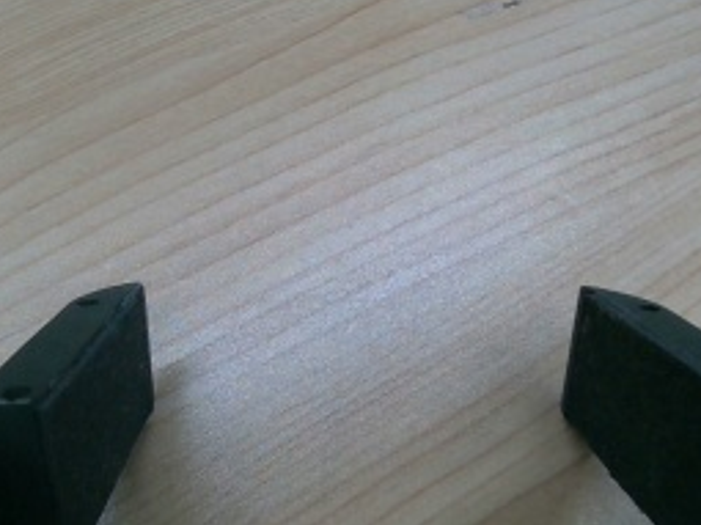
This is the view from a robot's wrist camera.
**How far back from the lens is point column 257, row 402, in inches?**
4.2 inches

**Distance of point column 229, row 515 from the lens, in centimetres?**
9.8 centimetres

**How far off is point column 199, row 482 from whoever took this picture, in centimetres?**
10.0 centimetres

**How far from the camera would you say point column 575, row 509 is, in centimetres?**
10.4 centimetres

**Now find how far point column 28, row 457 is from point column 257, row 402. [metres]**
0.051 metres

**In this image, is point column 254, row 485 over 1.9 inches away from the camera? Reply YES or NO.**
YES

